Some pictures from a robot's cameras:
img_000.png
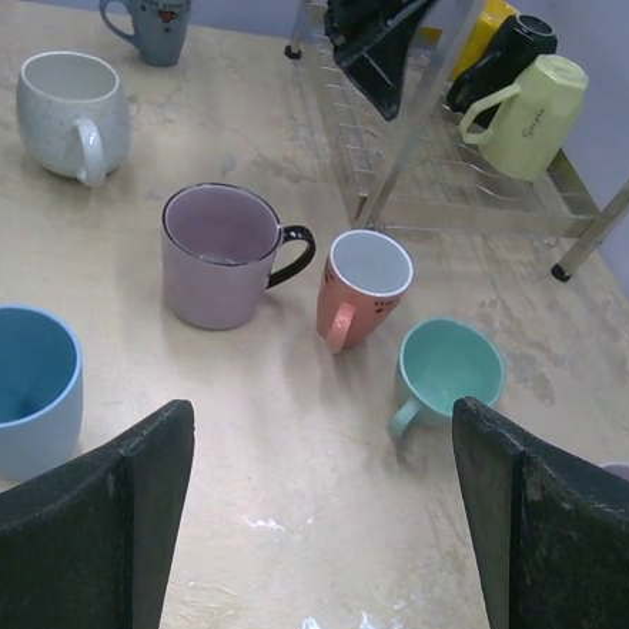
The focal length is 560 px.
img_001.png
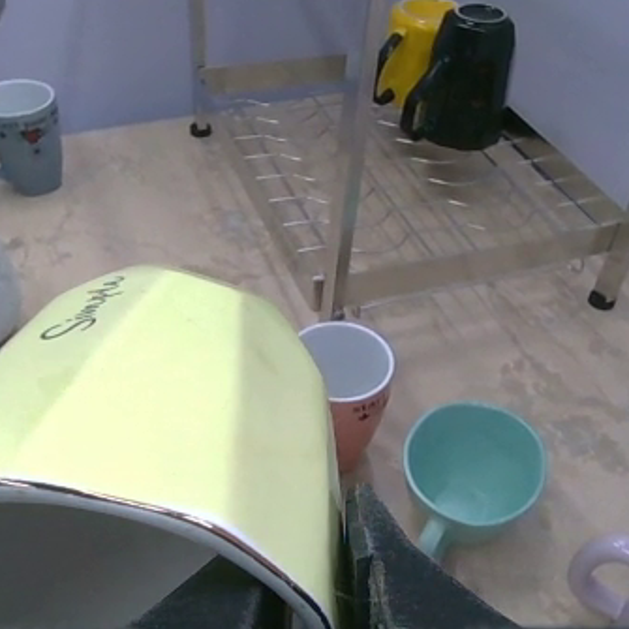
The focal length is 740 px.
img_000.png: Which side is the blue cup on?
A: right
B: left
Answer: B
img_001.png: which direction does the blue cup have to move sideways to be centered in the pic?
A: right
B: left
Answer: B
